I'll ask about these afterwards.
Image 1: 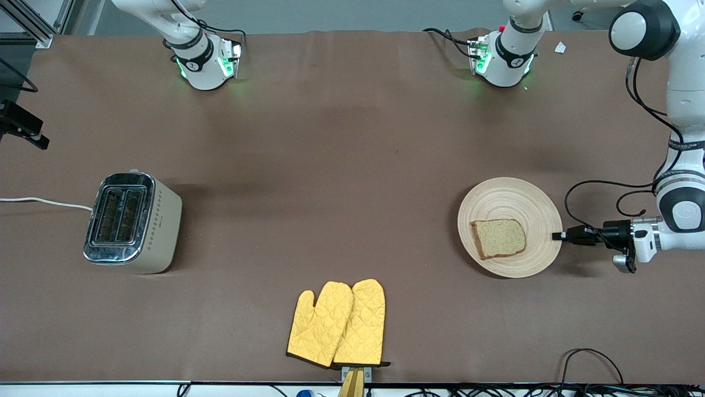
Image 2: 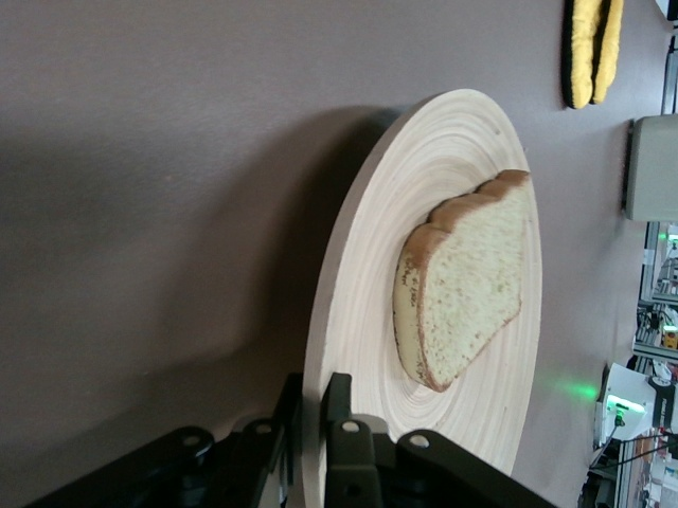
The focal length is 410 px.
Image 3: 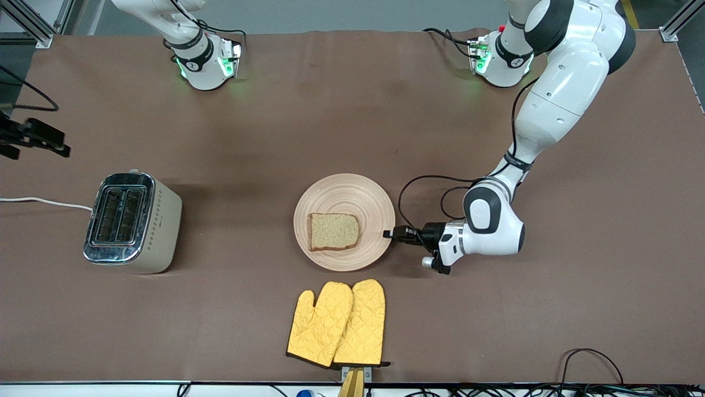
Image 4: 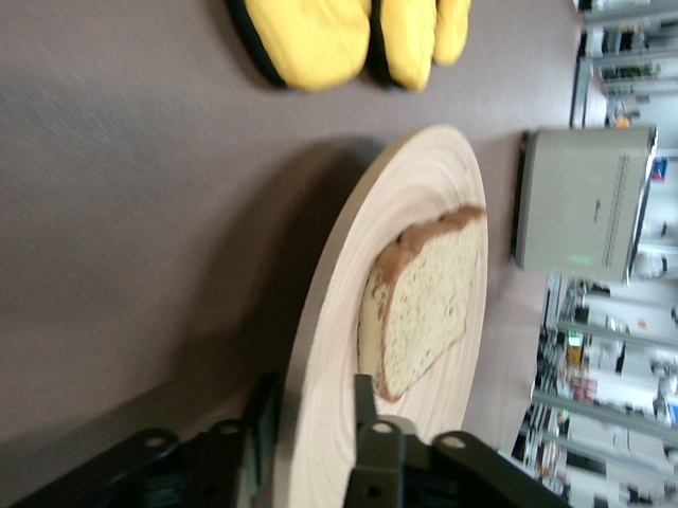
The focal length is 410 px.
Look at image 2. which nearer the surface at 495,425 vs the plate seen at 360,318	The plate seen at 360,318.
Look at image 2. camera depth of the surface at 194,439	11.1 cm.
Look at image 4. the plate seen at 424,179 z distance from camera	25.5 cm.
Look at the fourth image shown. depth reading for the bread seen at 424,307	27.3 cm.
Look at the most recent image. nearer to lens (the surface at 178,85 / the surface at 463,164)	The surface at 178,85.
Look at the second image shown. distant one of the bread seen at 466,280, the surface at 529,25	The surface at 529,25.
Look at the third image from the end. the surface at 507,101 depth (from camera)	38.3 cm.
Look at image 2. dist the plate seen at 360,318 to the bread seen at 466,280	8.9 cm.
